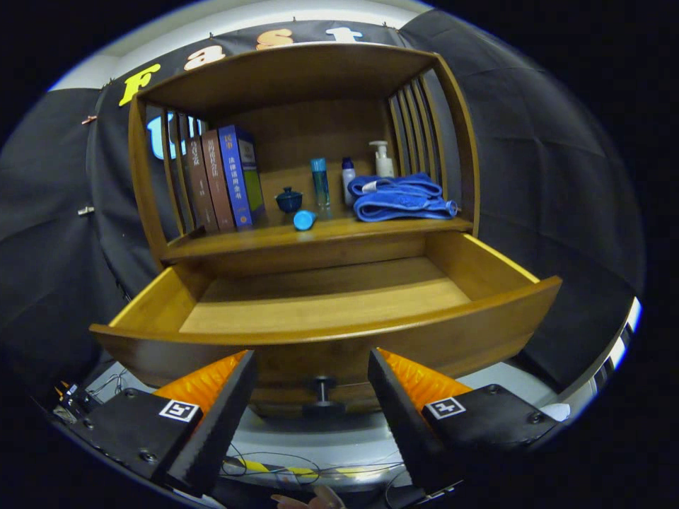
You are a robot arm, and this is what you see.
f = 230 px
how far away is the pulled-out drawer at [322, 312] from the spot at pixel [214, 279]
[inches] Format: JSON
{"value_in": 11.0}
How far away does the worktop at [252, 239] sit from the point where this was shot? [inches] Format: JSON
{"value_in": 14.5}
Camera distance of the pulled-out drawer at [322, 312]? [inches] Format: JSON
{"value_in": 13.6}
From the camera's point of view, is the spot at pixel [491, 273] more than 4.5 inches away? Format: JSON
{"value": true}
